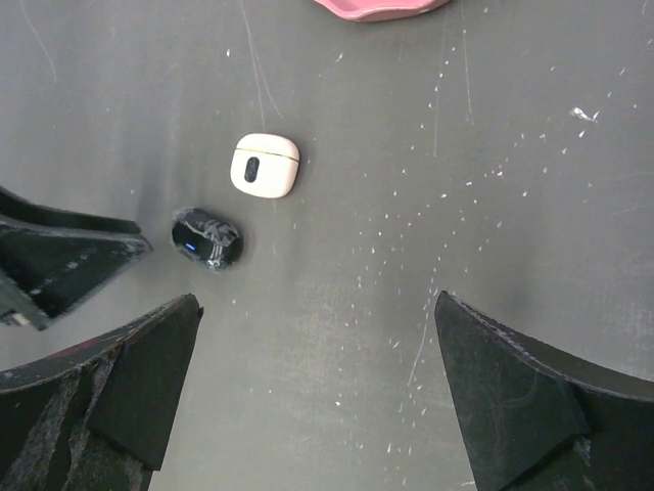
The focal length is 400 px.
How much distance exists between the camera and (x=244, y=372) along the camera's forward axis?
0.301 m

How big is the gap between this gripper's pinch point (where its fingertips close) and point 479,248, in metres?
0.122

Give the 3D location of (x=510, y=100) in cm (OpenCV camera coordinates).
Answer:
(10.5, -8.5, 22.7)

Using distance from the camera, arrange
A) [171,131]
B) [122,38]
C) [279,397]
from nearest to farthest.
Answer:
[279,397] < [171,131] < [122,38]

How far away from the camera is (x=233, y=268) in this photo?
0.315 meters

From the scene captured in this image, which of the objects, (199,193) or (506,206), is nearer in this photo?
(506,206)

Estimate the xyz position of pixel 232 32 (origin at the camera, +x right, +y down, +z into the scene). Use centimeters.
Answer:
(-8.1, -18.6, 34.1)

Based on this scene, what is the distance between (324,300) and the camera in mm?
274

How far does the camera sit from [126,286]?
0.378 meters

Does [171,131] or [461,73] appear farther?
[171,131]

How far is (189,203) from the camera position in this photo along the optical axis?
1.139 feet

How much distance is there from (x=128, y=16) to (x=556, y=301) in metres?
0.478

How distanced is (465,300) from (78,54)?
0.506m

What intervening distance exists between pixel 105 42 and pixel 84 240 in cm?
28.9

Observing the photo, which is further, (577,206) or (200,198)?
(200,198)

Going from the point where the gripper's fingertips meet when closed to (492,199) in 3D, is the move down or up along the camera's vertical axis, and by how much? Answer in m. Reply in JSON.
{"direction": "up", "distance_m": 0.048}

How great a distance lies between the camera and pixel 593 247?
202mm

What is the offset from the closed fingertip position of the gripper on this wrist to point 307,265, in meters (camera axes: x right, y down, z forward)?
(-0.010, -0.008, 0.134)

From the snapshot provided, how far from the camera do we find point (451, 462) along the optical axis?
225mm

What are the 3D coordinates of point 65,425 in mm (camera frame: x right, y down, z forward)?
(-47, 32, 72)

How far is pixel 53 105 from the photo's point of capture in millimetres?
478

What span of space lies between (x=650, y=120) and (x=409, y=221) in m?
0.130

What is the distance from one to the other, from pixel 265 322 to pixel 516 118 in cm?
21.2

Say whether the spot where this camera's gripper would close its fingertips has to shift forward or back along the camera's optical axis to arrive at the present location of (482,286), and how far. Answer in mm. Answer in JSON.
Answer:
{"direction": "forward", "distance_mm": 76}

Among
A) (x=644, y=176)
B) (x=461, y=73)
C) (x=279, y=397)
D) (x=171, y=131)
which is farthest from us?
(x=171, y=131)

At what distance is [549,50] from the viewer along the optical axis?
8.65 inches

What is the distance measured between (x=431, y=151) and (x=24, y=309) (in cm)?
26.9
